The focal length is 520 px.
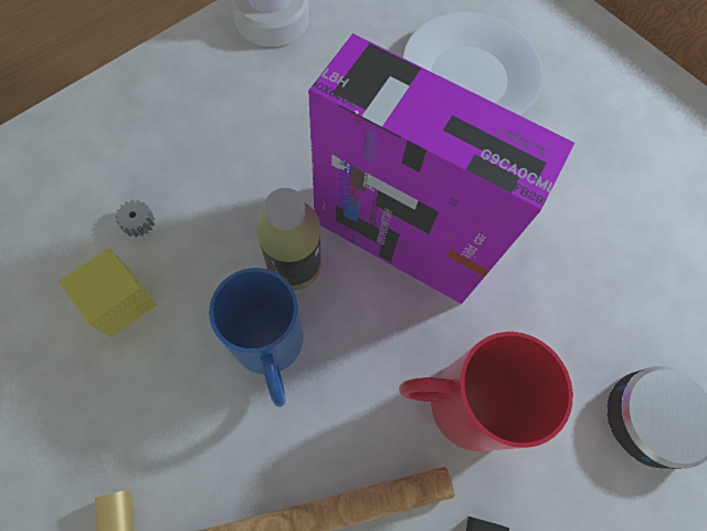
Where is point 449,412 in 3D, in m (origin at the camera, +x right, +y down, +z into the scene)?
(0.075, 0.115, 0.408)

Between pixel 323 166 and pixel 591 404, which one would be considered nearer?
pixel 323 166

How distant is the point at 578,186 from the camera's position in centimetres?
55.9

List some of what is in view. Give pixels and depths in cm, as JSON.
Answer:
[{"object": "bottle", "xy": [291, 238], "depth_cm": 40.9}, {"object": "gear", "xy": [135, 218], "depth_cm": 50.2}, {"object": "can", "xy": [660, 417], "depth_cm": 44.1}, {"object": "block", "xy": [107, 293], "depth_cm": 44.1}]

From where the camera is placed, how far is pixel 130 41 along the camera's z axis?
1681 mm

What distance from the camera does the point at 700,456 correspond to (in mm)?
431

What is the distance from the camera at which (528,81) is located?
1.929 ft

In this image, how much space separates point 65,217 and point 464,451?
1.454 ft

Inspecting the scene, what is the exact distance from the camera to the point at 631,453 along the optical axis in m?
0.45

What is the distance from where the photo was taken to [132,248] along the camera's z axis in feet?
1.67

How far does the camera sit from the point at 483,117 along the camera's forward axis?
13.37 inches

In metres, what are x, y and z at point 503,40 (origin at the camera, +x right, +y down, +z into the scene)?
(0.176, -0.264, 0.610)

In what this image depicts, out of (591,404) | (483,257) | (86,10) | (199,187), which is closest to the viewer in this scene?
(483,257)

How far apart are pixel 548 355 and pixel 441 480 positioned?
0.449 feet

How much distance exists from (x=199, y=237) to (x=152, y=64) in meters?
0.23

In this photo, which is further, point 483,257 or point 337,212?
point 337,212

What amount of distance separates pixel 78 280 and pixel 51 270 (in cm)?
7.6

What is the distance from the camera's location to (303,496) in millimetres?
438
